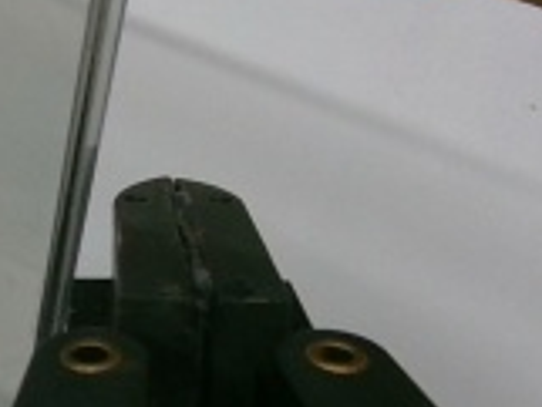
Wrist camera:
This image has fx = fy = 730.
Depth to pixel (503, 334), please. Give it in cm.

18.0 centimeters.

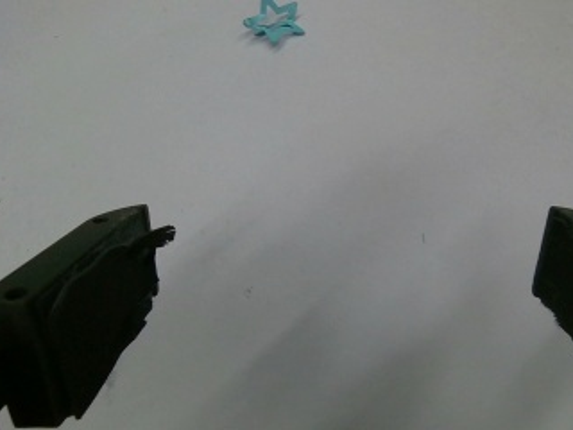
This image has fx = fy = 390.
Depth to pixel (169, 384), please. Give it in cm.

13.1 centimeters.

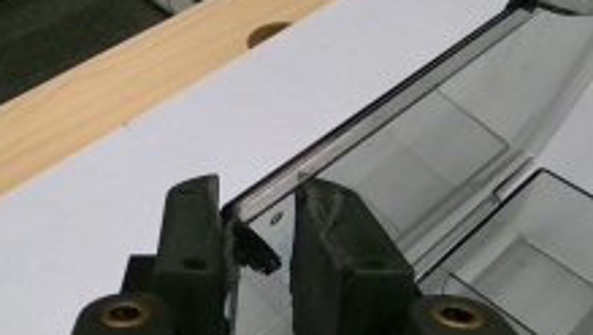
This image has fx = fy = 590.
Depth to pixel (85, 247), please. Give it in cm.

28.8 centimeters.

